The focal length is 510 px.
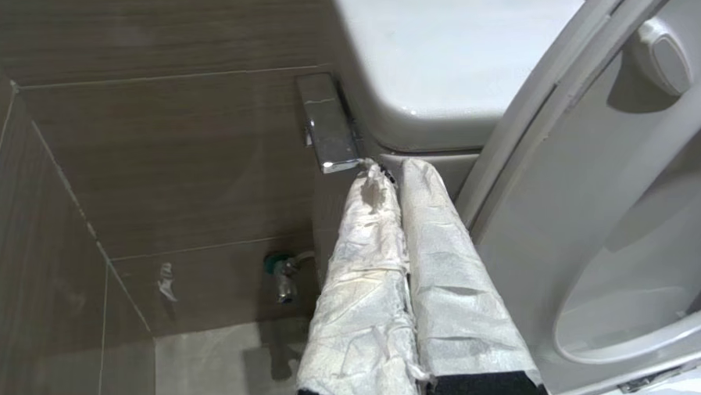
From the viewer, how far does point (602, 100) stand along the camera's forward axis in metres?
0.219

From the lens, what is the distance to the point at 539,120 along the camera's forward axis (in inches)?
8.92

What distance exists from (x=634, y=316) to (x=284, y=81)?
1.338ft

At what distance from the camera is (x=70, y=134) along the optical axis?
1.796 ft

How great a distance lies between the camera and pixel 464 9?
322 millimetres

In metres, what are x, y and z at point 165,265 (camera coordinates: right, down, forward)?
(-0.285, 0.105, 0.777)

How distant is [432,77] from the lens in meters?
0.274

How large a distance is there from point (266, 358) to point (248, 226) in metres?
0.331

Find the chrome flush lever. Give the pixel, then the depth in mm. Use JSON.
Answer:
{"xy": [327, 125], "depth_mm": 307}

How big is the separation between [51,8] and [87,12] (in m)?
0.029

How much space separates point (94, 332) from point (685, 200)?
641 millimetres

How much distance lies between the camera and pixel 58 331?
515mm

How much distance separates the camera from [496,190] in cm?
25.6

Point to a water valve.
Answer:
(279, 274)

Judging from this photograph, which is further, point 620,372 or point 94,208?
point 94,208

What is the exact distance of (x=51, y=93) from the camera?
0.503 m

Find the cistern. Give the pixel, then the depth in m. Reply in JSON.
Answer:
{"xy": [455, 37], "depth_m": 0.301}

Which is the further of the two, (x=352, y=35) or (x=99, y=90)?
(x=99, y=90)

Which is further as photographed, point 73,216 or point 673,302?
point 73,216

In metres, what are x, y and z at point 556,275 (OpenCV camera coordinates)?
(0.119, 0.045, 0.292)
